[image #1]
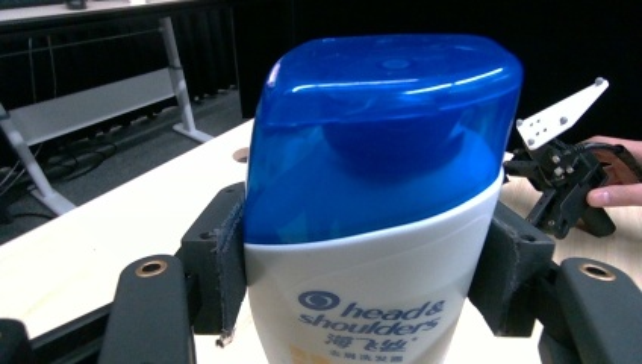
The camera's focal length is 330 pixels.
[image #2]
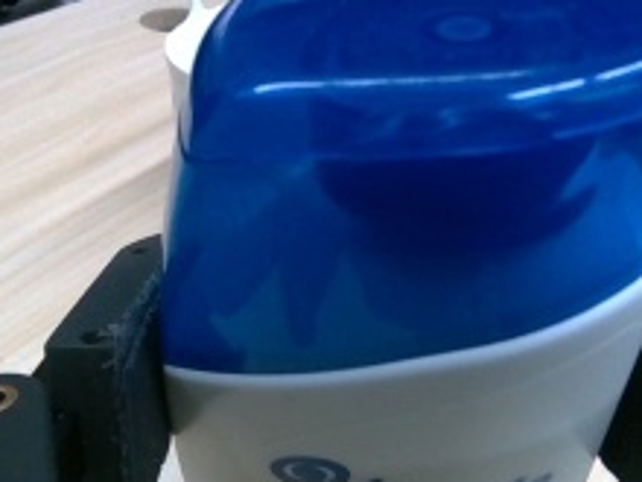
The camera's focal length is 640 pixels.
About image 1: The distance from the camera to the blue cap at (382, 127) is 5.5 cm.
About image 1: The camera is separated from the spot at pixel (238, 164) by 49.0 cm.
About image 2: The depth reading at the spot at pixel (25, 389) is 6.6 cm.
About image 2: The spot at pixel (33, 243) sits 30.0 cm from the camera.
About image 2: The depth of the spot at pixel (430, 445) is 6.8 cm.
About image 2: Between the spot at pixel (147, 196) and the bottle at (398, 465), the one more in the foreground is the bottle at (398, 465).
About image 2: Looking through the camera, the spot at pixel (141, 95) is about 41.0 cm away.
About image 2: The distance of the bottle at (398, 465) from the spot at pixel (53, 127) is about 36.2 cm.
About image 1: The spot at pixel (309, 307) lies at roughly 7.4 cm from the camera.
